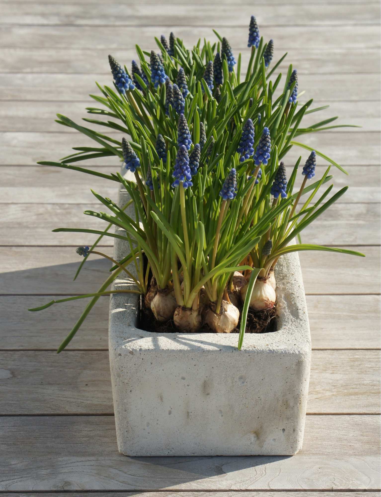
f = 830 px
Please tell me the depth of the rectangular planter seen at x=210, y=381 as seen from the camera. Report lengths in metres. 0.724 meters
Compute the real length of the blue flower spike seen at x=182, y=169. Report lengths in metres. 0.033 meters
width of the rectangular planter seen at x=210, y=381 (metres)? 0.174 meters
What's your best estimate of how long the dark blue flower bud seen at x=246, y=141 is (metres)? 0.037 meters
